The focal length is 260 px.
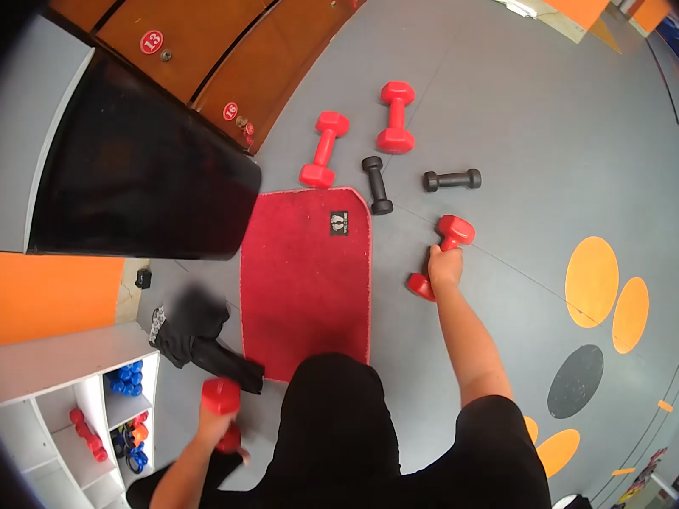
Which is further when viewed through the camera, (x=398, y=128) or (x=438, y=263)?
(x=398, y=128)

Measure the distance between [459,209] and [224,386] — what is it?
2.300 feet

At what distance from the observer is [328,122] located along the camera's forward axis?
62.0cm

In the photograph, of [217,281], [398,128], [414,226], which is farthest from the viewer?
[217,281]

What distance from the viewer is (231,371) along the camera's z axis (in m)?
0.710

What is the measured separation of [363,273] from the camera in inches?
26.14

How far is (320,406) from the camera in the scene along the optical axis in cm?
38.8

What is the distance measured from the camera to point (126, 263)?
0.728 meters

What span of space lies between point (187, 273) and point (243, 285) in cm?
25.4

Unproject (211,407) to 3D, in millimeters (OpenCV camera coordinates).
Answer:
(-258, 299, 405)

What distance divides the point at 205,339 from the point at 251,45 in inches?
33.24

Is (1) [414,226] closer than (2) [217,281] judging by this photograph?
Yes

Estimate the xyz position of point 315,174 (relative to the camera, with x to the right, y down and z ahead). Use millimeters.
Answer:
(-60, -194, 615)

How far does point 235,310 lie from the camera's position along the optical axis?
731 millimetres

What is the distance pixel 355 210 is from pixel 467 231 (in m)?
0.284

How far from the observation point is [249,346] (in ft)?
2.351

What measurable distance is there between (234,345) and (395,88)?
0.886m

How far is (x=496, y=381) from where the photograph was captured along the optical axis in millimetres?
279

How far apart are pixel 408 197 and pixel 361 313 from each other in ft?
1.068

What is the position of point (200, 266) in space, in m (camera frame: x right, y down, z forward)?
(-0.460, 0.037, 0.770)

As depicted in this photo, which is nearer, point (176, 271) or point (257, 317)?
point (257, 317)

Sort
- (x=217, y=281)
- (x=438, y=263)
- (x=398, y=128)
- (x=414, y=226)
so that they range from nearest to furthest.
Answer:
(x=438, y=263)
(x=398, y=128)
(x=414, y=226)
(x=217, y=281)

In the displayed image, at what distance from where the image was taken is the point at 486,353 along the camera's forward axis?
0.328m
